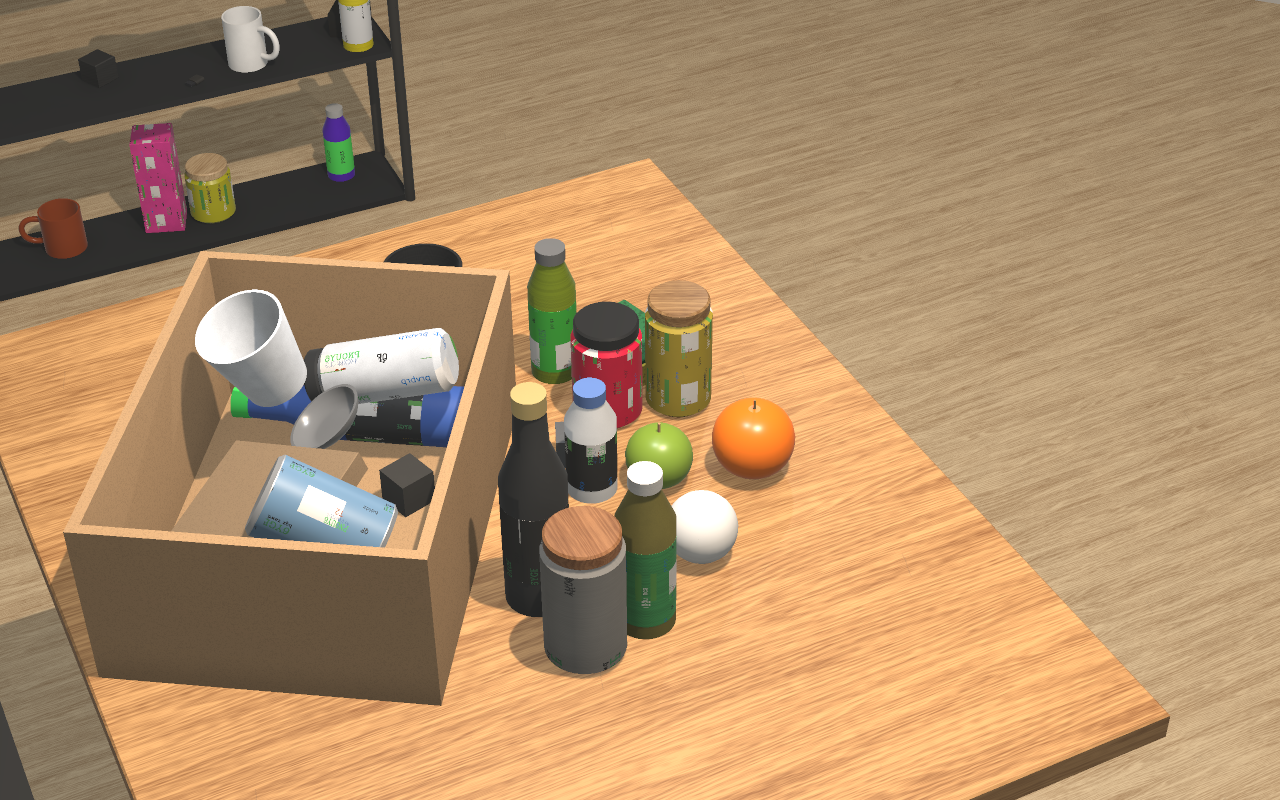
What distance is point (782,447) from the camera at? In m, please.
Around 1.94 metres.

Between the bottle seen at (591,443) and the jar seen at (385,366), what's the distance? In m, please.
Around 0.20 metres.

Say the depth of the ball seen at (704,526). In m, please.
Around 1.85 metres.

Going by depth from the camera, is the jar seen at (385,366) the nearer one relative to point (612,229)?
Yes.

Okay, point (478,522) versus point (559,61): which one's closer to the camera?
Point (478,522).

